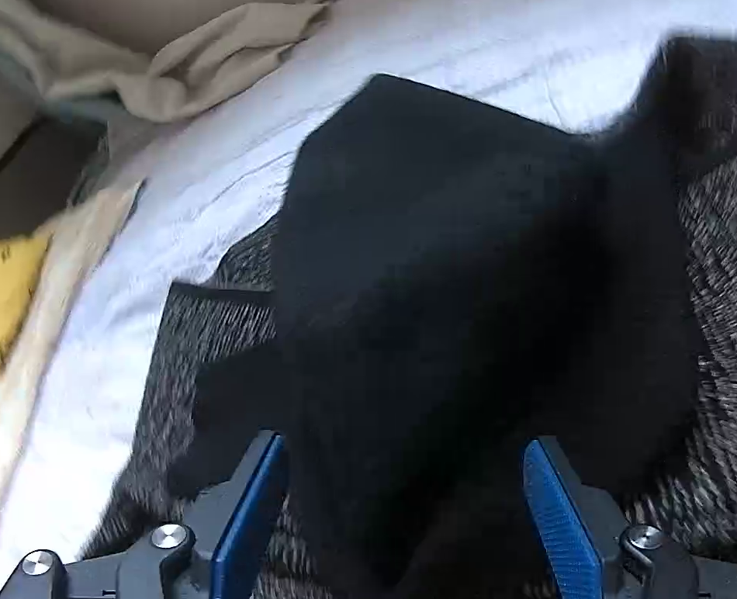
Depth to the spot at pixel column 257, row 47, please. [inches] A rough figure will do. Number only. 25
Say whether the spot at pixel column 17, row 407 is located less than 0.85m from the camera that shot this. yes
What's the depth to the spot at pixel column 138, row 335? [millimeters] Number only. 413
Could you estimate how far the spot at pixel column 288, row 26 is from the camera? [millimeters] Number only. 624
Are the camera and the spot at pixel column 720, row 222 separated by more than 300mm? no
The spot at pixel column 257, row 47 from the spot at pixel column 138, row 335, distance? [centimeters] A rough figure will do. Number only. 47
